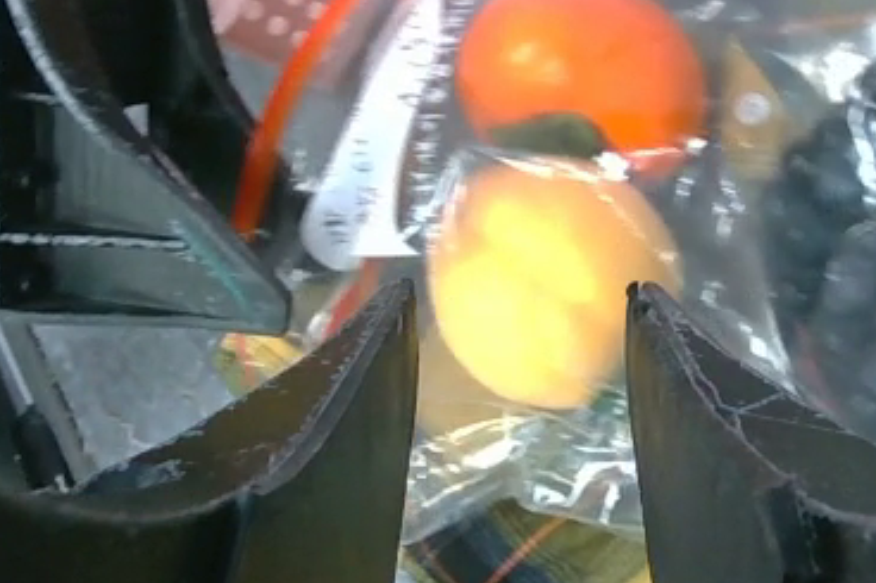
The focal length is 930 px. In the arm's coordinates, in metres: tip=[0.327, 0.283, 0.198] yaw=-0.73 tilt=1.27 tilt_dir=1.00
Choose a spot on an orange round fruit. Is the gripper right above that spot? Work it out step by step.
Orange round fruit: at (574, 41)
Going straight down, the gripper lands at: (779, 406)
Error right in the picture ~ -0.037 m
Error up in the picture ~ 0.105 m
Picture right, in the arm's axes = (cos(yaw), sin(yaw)) = (cos(-0.73), sin(-0.73)) = (0.745, -0.667)
Picture up, in the arm's axes = (-sin(yaw), cos(yaw)) = (0.667, 0.745)
Move = error right * picture right + error up * picture up = -0.037 * (0.745, -0.667) + 0.105 * (0.667, 0.745) = (0.042, 0.103) m
New position = tip + move = (0.327, 0.283) + (0.042, 0.103) = (0.369, 0.386) m
Distance to move = sqrt(0.042**2 + 0.103**2) = 0.111 m
Lined up (within 0.02 m)? 0.111 >= 0.02, so no
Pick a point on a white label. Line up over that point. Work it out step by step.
White label: at (348, 222)
Going straight down, the gripper lands at: (779, 406)
Error right in the picture ~ -0.105 m
Error up in the picture ~ 0.052 m
Picture right, in the arm's axes = (cos(yaw), sin(yaw)) = (cos(-0.73), sin(-0.73)) = (0.745, -0.667)
Picture up, in the arm's axes = (-sin(yaw), cos(yaw)) = (0.667, 0.745)
Move = error right * picture right + error up * picture up = -0.105 * (0.745, -0.667) + 0.052 * (0.667, 0.745) = (-0.044, 0.109) m
New position = tip + move = (0.327, 0.283) + (-0.044, 0.109) = (0.283, 0.392) m
Distance to move = sqrt((-0.044)**2 + 0.109**2) = 0.118 m
Lined up already (within 0.02 m)? 0.118 >= 0.02, so no
